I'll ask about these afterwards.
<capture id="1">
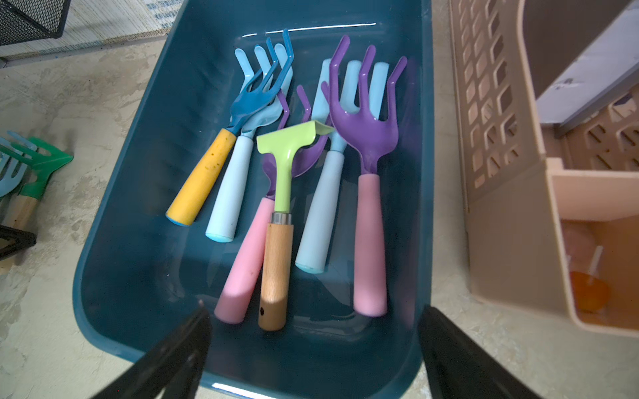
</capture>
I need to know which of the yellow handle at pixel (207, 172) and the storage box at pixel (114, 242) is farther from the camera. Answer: The yellow handle.
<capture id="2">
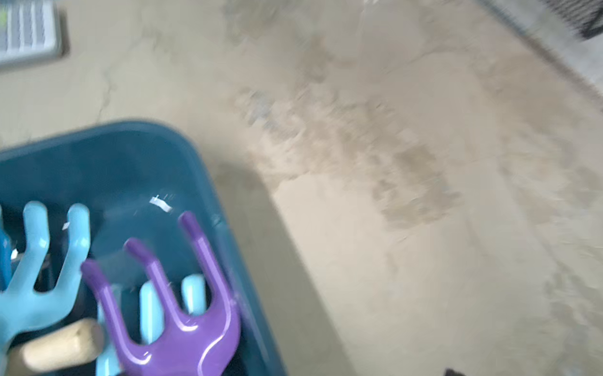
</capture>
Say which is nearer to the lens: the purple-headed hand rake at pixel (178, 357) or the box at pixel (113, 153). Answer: The purple-headed hand rake.
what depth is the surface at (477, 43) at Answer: 44.6 cm.
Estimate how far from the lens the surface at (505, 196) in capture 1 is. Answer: 14.1 cm.
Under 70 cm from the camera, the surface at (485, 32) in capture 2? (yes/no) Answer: Yes.
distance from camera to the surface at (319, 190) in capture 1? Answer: 20.2 cm.
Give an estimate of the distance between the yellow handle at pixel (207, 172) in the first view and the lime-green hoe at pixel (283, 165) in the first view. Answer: 9.3 cm.
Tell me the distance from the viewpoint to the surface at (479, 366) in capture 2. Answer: 23.8 cm.
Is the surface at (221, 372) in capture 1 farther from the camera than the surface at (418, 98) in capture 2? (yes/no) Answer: No.
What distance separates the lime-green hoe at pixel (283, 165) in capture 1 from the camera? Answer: 19.5 cm.
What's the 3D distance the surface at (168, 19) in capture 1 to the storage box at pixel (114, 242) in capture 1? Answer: 36.1 cm.
